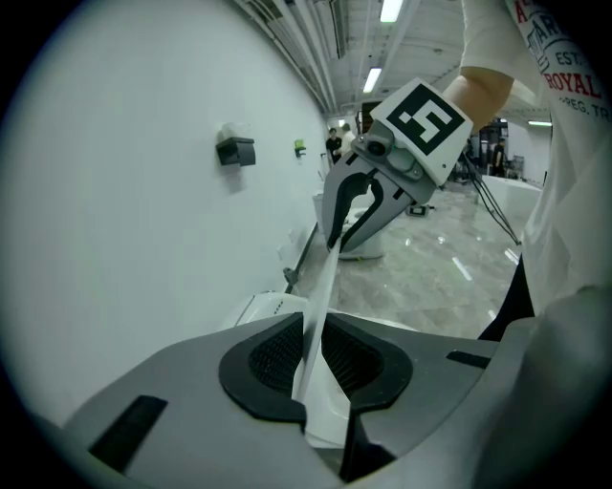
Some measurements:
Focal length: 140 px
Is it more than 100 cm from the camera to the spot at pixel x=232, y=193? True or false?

false

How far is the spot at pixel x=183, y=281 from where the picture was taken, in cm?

39.7 cm

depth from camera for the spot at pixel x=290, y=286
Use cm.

113.0 cm

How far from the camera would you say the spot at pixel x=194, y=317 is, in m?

0.414 m

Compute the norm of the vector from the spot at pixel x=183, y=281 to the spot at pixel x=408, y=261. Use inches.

62.5 in

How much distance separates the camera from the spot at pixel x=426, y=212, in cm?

187.1 cm

